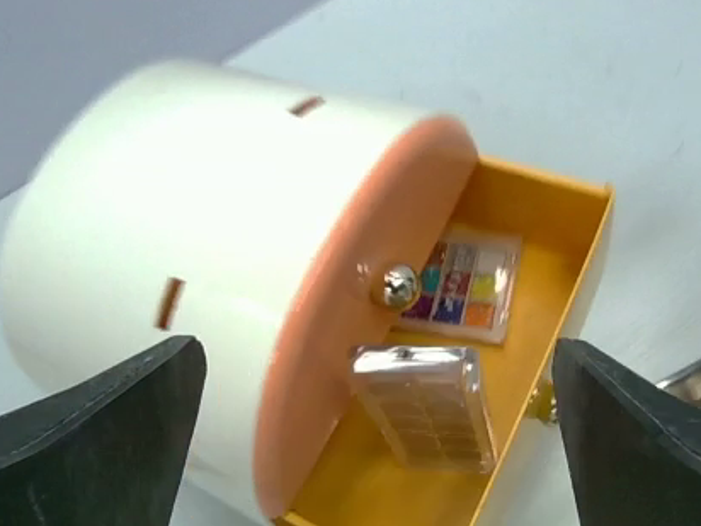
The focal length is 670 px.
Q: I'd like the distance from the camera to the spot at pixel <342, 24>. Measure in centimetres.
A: Maybe 71.6 centimetres.
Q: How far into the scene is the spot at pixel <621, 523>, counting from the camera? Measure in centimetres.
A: That's 10.0 centimetres.
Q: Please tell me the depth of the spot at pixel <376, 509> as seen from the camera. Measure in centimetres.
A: The spot at pixel <376, 509> sits about 35.7 centimetres away.
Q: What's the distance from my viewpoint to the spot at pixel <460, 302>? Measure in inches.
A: The depth is 15.8 inches.
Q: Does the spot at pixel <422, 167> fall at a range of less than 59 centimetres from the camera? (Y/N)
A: Y.
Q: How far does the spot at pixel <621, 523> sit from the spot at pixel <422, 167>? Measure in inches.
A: Estimated: 8.8 inches.
